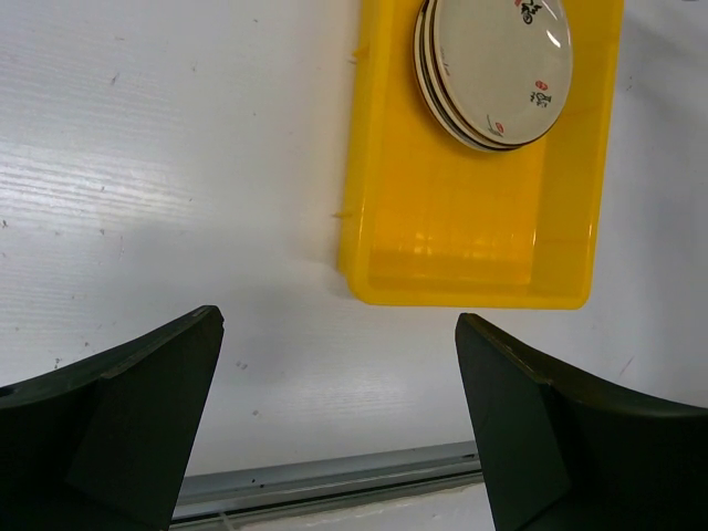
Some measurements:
Which is closest to the camera between pixel (132,488) and pixel (269,111)?
Pixel (132,488) is closer.
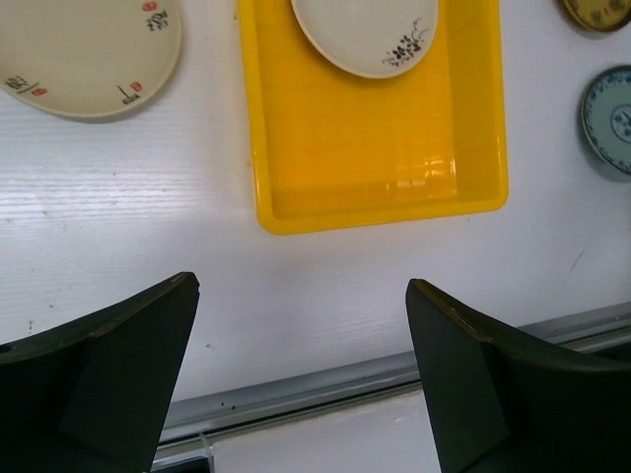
Which is closest to the camera between pixel (89,148) and pixel (317,168)?
Pixel (89,148) is closer.
